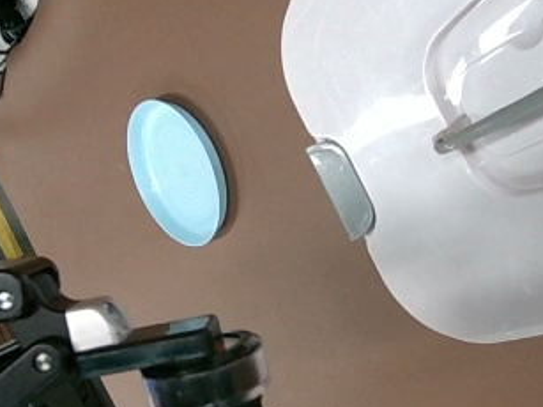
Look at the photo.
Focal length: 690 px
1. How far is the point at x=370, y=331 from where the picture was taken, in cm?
approx. 68.9 centimetres
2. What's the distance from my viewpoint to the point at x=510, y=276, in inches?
approx. 14.3 inches
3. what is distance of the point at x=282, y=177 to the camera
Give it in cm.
approx. 70.8 centimetres
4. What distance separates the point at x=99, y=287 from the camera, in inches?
approx. 46.0 inches
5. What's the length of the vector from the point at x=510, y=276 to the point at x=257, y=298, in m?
approx. 0.489 metres
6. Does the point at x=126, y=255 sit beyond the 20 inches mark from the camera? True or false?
true
